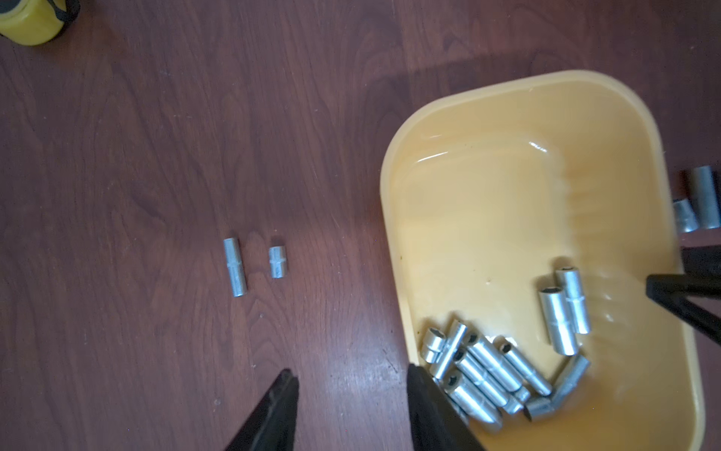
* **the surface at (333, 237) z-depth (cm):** 22.2
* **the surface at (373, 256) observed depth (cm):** 22.1
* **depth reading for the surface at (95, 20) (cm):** 22.7
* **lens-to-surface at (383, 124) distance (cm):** 22.0
